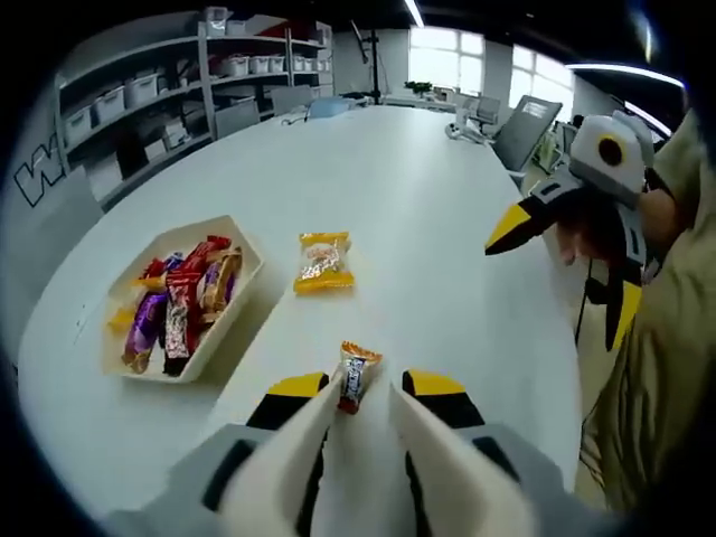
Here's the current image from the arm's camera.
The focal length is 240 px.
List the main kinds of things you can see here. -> Wrapped snacks, a tray, a table, grippers, shelves, bins, windows
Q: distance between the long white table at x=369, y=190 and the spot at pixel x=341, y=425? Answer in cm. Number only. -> 29.6
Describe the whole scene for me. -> A long white table stands in a bright room, with wrapped snacks on it and in an open tray. Gripper jaws with yellow tips reach in from the bottom, and a person at the right holds another gripper. Shelves with storage bins line the wall on the left, and there are windows at the back.
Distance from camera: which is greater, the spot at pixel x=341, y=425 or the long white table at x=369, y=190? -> long white table at x=369, y=190
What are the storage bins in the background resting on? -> Metal shelves
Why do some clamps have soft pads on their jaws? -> Soft pads spread the pressure and help keep the clamp from marking the workpiece.
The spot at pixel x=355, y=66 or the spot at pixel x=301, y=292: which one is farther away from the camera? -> spot at pixel x=355, y=66
